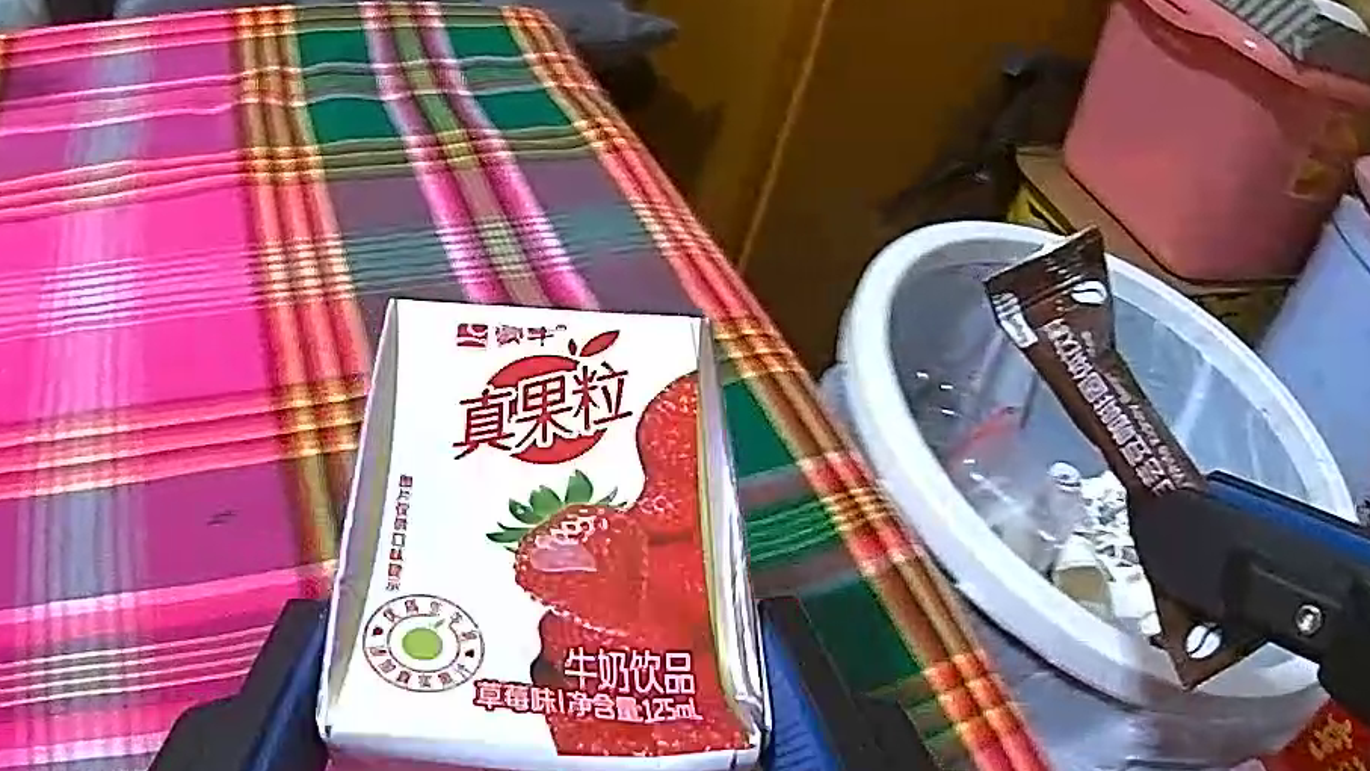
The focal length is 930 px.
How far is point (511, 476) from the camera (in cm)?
12.2
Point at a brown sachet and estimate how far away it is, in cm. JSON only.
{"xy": [1056, 295], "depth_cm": 15.8}
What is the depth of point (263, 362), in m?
0.264
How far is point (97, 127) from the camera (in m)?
0.346
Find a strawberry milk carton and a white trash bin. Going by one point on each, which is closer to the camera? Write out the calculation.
Strawberry milk carton: pixel (544, 629), depth ≈ 10.8 cm
White trash bin: pixel (1115, 726), depth ≈ 22.7 cm
Depths: 10.8 < 22.7
Closer to the camera: strawberry milk carton
